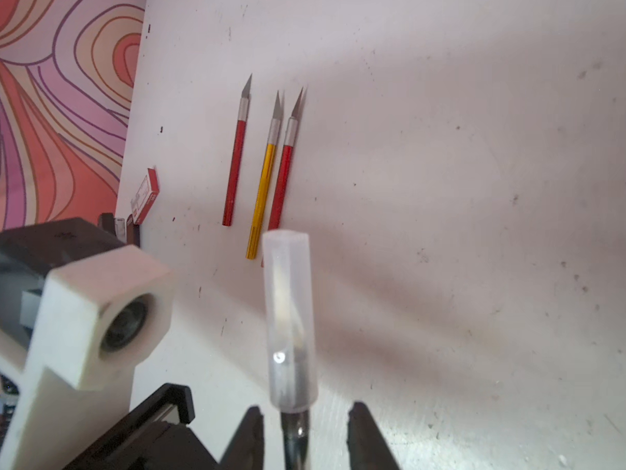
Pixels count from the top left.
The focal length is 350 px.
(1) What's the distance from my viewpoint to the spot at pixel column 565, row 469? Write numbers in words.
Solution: fifteen centimetres
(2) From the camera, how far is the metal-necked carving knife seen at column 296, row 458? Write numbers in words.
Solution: ten centimetres
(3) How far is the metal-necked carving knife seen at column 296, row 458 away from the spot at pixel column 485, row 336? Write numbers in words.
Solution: twelve centimetres
